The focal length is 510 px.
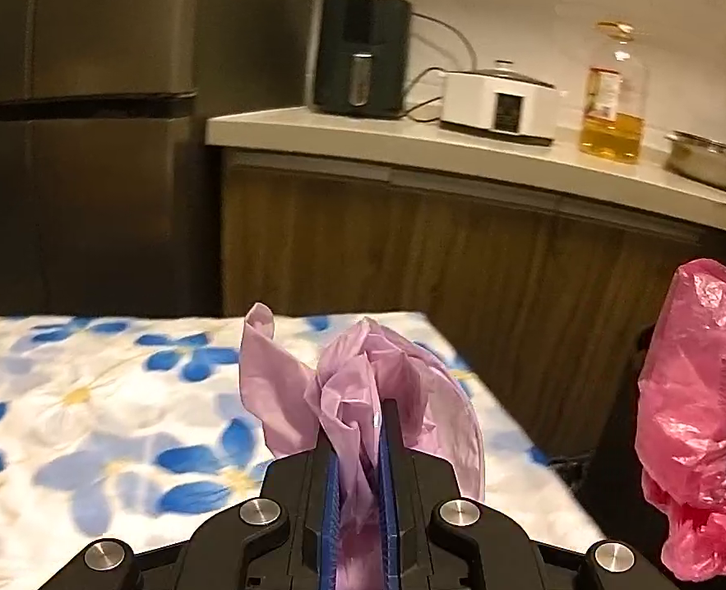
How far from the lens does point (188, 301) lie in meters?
0.921

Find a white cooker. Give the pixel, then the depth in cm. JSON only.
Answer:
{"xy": [501, 103], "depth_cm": 97.2}

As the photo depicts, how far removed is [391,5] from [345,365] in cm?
116.5

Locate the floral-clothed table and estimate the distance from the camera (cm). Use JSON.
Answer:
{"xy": [53, 428], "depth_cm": 29.7}

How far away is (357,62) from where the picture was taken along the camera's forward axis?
40.70 inches

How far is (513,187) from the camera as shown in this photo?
81.9 centimetres

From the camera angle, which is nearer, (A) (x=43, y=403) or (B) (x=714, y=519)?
(B) (x=714, y=519)

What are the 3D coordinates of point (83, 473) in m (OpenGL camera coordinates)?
(-0.177, -0.113, -0.267)

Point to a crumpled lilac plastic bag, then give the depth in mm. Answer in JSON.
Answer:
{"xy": [349, 387], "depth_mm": 120}

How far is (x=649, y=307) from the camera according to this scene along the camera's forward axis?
0.841 meters

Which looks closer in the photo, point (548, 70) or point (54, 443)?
point (54, 443)

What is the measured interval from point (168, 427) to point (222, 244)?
694 mm

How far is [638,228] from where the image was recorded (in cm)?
79.4

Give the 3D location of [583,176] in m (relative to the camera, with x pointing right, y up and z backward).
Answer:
(0.370, 0.199, -0.769)

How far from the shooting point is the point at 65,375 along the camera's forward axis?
13.94 inches

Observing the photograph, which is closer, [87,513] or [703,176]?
[87,513]

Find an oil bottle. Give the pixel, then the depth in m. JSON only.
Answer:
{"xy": [612, 99], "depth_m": 0.998}

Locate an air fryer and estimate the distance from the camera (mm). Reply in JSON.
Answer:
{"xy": [362, 54], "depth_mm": 1033}

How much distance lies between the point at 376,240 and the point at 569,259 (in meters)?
0.350

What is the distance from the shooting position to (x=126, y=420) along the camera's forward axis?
32.3 cm

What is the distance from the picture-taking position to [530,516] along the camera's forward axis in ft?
0.976

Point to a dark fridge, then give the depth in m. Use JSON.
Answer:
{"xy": [94, 17], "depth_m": 0.695}

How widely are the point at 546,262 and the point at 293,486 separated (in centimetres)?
84.4
